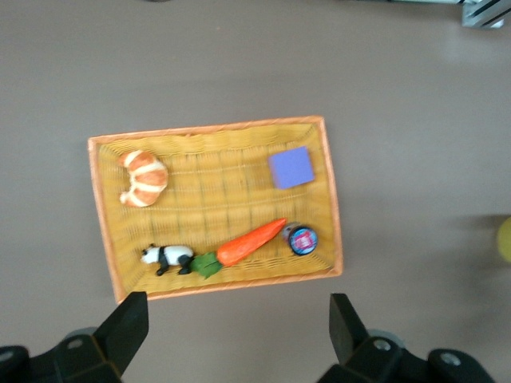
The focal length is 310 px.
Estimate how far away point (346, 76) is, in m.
0.59
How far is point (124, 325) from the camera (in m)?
0.12
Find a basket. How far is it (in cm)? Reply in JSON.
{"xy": [220, 195], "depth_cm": 57.9}
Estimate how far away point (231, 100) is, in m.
0.57
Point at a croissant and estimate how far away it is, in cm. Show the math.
Pixel: (148, 171)
Endpoints: (143, 151), (144, 206)
Size in pixels = sqrt((144 - 143)^2 + (206 - 151)^2) = 55 px
Actual size: about 9.4 cm
Depth = focal length * actual size / size in pixels = 310 * 9.4 / 55 = 53.0 cm
